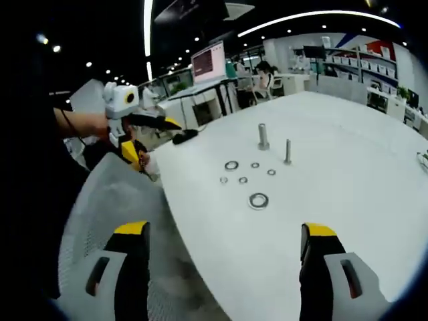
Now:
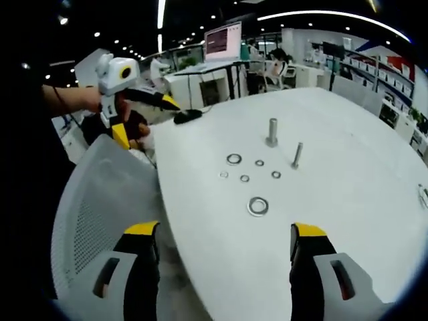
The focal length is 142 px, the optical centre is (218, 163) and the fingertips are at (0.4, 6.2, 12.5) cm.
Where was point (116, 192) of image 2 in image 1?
[125, 210]
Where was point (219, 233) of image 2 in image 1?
[224, 231]
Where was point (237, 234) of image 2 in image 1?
[241, 229]
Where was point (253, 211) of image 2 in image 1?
[254, 205]
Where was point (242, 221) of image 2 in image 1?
[244, 217]
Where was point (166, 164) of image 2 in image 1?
[170, 180]
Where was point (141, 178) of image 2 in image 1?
[148, 194]
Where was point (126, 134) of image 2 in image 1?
[135, 150]
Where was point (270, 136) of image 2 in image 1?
[262, 141]
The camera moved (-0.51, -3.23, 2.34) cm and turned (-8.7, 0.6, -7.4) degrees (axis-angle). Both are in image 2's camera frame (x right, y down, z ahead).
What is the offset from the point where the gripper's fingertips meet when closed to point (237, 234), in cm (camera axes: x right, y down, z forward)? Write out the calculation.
In image 1: (241, 229)
Lens distortion: small
Corrected for the turn = (241, 229) rotated by (8.7, -0.6, 7.4) degrees = (231, 206)
Parallax in y = 206 − 234 = -28 px
Pixels from centre = 206 − 163 = 43 px
Depth = (focal length × move down − pixels from centre × move ahead) / parallax = (142 × (-3.23) − 43 × 2.34) / (-28) = (-458.66 − 100.62) / (-28) = -559.28 / (-28) = 20.0 cm
Right of the camera ≈ 2.8 cm
Down from the camera ≈ 11.0 cm
From the fingertips = (right, down, depth) − fingertips = (2.8, 11.0, 20.0) − (0.4, 6.2, 12.5) = (2.4, 4.8, 7.5) cm
Is that point where the fingertips would close? no
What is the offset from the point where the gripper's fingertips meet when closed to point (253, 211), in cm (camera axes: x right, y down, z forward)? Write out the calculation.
In image 1: (254, 205)
Lens distortion: small
Corrected for the turn = (254, 205) rotated by (8.7, -0.6, 7.4) degrees = (247, 186)
Parallax in y = 186 − 211 = -25 px
Pixels from centre = 186 − 163 = 23 px
Depth = (focal length × move down − pixels from centre × move ahead) / parallax = (142 × (-3.23) − 23 × 2.34) / (-25) = (-458.66 − 53.82) / (-25) = -512.48 / (-25) = 20.5 cm
Right of the camera ≈ 5.3 cm
Down from the camera ≈ 7.4 cm
From the fingertips = (right, down, depth) − fingertips = (5.3, 7.4, 20.5) − (0.4, 6.2, 12.5) = (4.9, 1.2, 8.0) cm
Is that point where the fingertips would close? no
